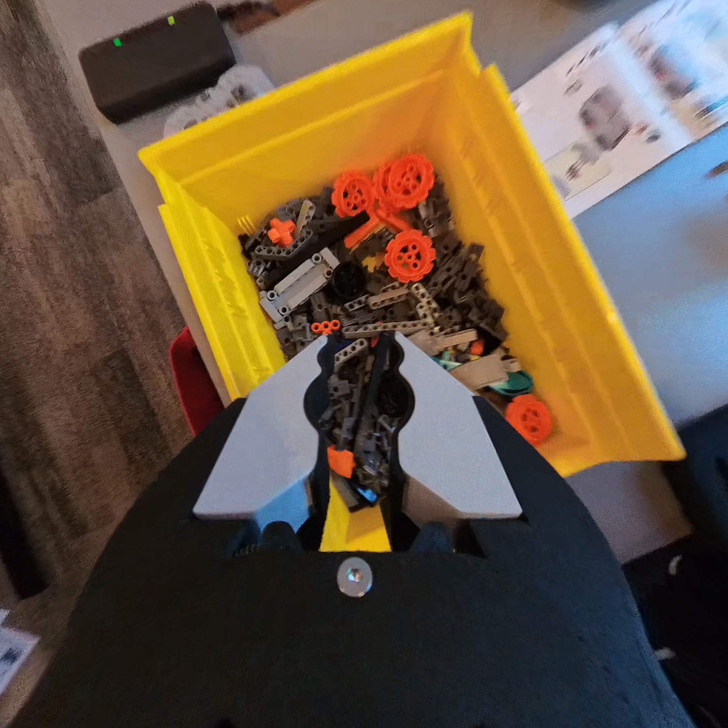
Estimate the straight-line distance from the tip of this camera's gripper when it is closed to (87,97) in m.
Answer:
0.375

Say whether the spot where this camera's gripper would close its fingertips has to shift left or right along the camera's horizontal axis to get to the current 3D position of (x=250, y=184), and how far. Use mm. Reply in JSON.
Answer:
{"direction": "left", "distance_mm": 83}

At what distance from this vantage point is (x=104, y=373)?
1002 millimetres

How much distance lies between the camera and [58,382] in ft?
3.299

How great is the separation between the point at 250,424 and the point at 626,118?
38.7 cm

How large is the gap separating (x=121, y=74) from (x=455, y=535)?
1.394 ft

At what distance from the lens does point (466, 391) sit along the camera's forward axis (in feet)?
0.316

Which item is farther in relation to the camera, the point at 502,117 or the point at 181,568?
the point at 502,117

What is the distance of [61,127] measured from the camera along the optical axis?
1.042 meters

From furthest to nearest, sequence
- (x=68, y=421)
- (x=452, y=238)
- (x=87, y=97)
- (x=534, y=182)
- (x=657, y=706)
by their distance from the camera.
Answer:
(x=68, y=421) → (x=87, y=97) → (x=452, y=238) → (x=534, y=182) → (x=657, y=706)

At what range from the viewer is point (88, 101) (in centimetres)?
28.8

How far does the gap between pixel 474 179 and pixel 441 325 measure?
109 mm

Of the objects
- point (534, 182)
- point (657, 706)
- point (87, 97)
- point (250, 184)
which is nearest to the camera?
point (657, 706)

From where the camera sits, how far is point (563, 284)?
18.8cm

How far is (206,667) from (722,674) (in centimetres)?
52.9

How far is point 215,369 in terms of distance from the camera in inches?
10.72

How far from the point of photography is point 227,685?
40 millimetres

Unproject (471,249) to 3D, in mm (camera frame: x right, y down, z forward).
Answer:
(86, -92, 244)

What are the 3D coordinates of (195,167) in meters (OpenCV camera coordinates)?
(-0.110, -0.127, 0.198)

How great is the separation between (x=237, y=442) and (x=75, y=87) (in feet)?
5.475

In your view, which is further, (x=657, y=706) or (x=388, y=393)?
(x=388, y=393)

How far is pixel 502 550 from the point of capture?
0.187ft

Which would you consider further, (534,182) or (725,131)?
(725,131)

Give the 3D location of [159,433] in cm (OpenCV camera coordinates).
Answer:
(-66.2, 22.6, 98.9)

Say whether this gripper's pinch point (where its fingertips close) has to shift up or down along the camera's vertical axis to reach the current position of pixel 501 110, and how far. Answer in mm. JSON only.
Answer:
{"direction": "up", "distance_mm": 135}

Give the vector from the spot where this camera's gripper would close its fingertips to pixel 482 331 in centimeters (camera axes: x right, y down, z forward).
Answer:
(10.2, -1.3, 10.9)

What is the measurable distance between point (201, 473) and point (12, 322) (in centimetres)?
148.6
